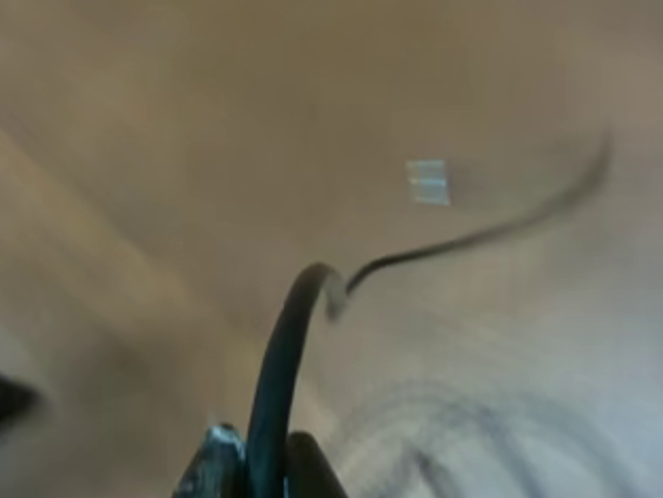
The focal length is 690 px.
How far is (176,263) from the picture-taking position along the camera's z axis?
0.603 metres

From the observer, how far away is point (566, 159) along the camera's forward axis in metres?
0.521

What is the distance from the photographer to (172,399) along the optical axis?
1.827ft

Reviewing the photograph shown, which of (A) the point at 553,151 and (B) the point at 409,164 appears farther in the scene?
(B) the point at 409,164

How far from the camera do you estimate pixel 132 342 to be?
59.0 cm

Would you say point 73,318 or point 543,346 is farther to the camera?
point 73,318

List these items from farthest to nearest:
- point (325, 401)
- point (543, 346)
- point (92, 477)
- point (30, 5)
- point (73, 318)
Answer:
point (30, 5)
point (73, 318)
point (92, 477)
point (325, 401)
point (543, 346)

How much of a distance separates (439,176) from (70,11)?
515 mm

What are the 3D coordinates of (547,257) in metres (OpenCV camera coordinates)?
(0.152, 0.005, 0.500)

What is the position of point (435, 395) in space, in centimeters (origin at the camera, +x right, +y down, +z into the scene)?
(7.1, 10.1, 49.0)

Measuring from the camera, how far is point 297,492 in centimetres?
7.4

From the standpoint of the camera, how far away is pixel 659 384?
0.449m

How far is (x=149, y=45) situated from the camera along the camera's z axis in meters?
0.719

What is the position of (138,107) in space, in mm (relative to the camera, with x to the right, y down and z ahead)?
(-199, -147, 690)

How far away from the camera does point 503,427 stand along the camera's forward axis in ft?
1.541

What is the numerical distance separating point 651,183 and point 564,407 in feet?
0.553

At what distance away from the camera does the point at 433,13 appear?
23.96 inches

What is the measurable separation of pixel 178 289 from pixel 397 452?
0.763 ft

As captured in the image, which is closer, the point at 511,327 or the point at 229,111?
the point at 511,327

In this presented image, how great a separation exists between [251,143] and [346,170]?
10.1 cm

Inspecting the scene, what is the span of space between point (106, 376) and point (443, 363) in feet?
0.943

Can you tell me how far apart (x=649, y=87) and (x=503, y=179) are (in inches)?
4.90

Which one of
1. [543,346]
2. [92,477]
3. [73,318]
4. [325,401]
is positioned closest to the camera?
[543,346]
